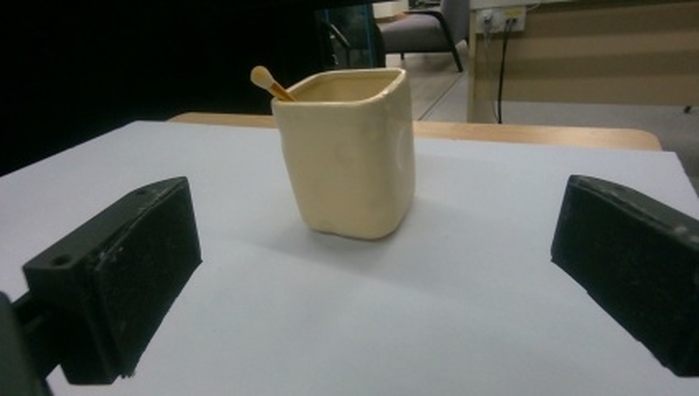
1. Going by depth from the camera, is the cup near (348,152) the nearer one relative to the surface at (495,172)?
Yes.
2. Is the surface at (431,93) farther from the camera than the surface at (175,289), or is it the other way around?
The surface at (431,93).
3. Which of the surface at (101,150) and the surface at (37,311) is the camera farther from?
The surface at (101,150).
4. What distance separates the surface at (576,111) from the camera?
215.6 centimeters.
